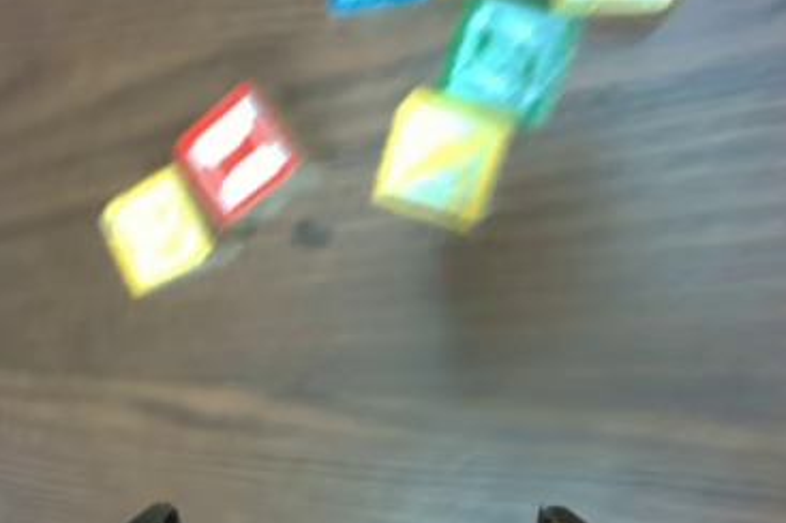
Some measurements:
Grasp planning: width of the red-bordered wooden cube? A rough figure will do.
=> 3 cm.
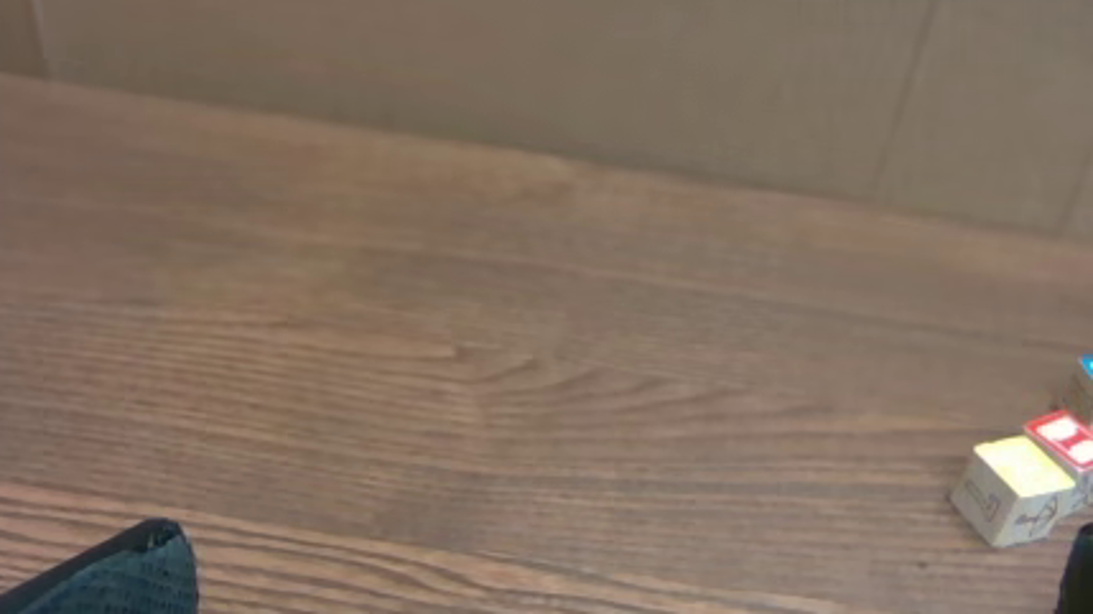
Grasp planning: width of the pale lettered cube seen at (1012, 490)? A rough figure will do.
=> 4 cm.
